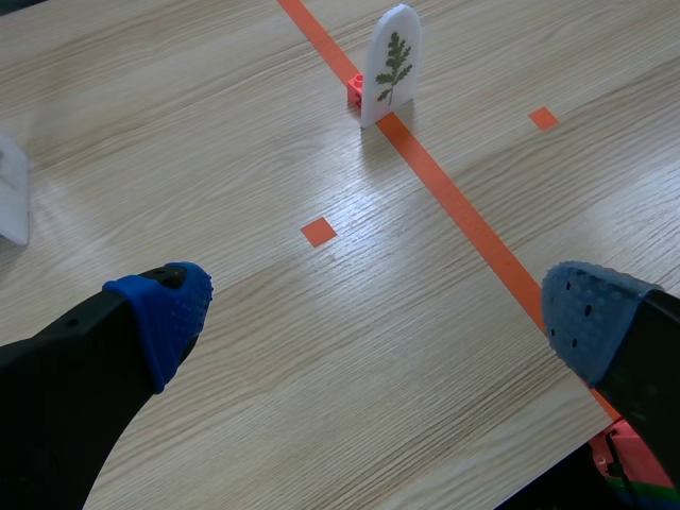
Please identify which of the spot at (568, 436) and the spot at (196, 52) is nearest the camera. -> The spot at (568, 436) is closest.
Tell me how far into the scene the spot at (656, 346) sits, measured from the camera. -> Maybe 7.6 cm.
Depth check: is the spot at (336, 299) in front of the spot at (437, 142) from the camera's point of view? -> Yep
Looking at this photo, what's the depth of the spot at (426, 278)? -> About 29.9 cm from the camera.
